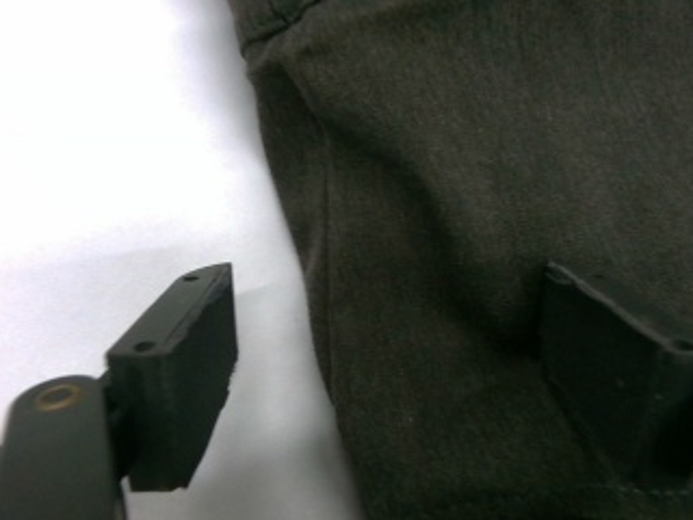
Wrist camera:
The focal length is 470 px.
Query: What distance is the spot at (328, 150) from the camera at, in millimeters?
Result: 101 millimeters.
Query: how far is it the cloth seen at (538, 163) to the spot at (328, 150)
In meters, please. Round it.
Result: 0.05 meters.
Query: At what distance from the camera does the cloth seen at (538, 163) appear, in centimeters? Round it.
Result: 11 centimeters.
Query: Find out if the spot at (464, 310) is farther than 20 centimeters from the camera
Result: Nope.
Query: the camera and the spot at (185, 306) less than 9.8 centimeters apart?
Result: Yep.
